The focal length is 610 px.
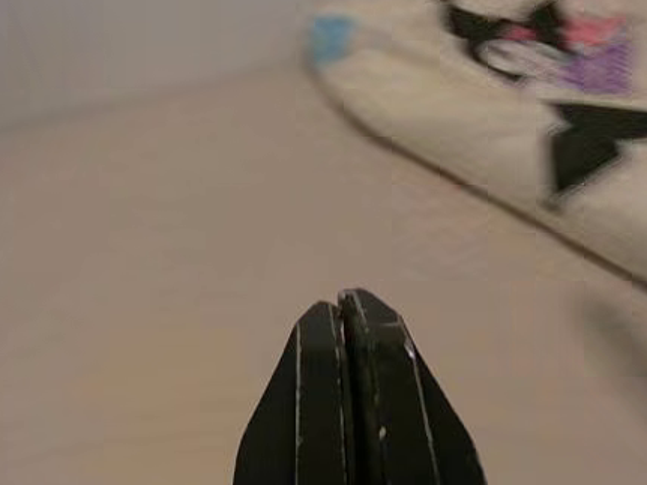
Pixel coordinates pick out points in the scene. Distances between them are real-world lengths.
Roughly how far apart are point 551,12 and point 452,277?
0.499 metres

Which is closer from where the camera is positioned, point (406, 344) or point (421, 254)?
point (406, 344)

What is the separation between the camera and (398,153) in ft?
2.474

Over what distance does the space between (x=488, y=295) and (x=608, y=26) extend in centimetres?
50.0

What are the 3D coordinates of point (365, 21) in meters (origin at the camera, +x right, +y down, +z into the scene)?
(0.056, -0.299, 0.847)

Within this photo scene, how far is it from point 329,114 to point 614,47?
38.3 cm

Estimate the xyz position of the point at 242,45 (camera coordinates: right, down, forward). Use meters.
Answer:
(-0.119, -0.287, 0.904)

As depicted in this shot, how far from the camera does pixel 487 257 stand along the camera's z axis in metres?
0.617

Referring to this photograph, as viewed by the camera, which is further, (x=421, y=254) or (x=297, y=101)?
(x=297, y=101)

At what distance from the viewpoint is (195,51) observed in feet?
2.915

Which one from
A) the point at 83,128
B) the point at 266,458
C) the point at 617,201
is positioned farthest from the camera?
the point at 83,128

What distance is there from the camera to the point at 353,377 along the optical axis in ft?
0.275

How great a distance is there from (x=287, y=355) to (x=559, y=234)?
603 mm

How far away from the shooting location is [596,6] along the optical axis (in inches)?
34.84

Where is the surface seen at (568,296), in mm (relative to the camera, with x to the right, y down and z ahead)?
(226, 50, 579)

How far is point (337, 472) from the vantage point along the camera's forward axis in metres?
0.070

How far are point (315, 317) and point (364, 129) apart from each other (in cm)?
71.8

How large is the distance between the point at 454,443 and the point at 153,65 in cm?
89.7

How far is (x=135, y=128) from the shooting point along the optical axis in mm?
826

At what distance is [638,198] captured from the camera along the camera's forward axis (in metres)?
0.570

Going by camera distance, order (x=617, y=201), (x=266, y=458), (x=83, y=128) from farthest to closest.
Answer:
(x=83, y=128) → (x=617, y=201) → (x=266, y=458)

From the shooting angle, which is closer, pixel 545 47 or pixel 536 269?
pixel 536 269

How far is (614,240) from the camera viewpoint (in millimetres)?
589
